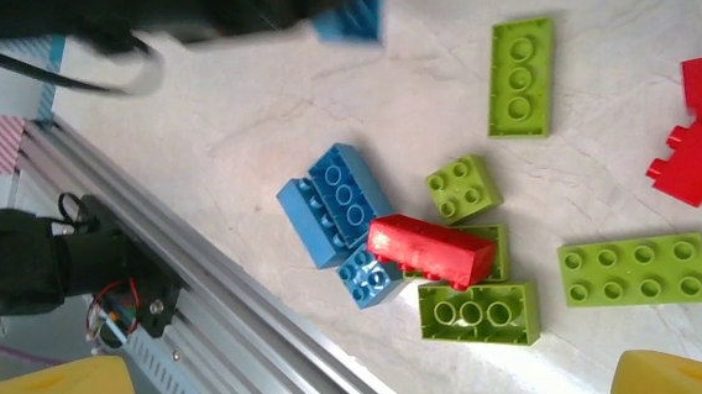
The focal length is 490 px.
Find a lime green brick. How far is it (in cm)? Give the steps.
Pixel: (655, 269)
Edges: (632, 240), (639, 304)
Size in pixels = sqrt((639 - 632)^2 + (304 - 240)^2) = 64 px
Physical size: about 3.1 cm
Depth = focal length * physical size / size in pixels = 490 * 3.1 / 64 = 23.7 cm
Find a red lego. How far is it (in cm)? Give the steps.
Pixel: (457, 257)
Edges: (368, 233), (491, 270)
Size in pixels = sqrt((491 - 368)^2 + (270 - 233)^2) = 128 px
Physical size: about 7.0 cm
Depth = focal length * physical size / size in pixels = 490 * 7.0 / 128 = 26.8 cm
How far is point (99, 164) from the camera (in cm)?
55.4
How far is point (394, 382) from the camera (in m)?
0.320
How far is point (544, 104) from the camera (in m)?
0.254
